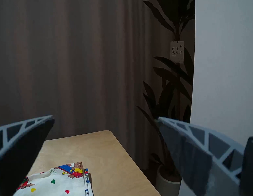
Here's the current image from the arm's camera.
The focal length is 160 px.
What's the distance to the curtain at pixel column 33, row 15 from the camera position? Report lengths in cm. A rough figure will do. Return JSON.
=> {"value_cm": 76}
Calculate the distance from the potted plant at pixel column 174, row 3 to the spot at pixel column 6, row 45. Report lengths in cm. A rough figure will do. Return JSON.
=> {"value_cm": 96}
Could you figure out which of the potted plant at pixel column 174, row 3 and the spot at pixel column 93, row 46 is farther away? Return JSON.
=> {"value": "spot at pixel column 93, row 46"}
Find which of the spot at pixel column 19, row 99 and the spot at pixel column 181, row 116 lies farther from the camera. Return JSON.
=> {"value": "spot at pixel column 181, row 116"}
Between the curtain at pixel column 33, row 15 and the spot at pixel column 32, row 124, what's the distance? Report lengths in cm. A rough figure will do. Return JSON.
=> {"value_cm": 95}
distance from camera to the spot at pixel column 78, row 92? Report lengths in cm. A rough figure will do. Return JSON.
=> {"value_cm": 99}
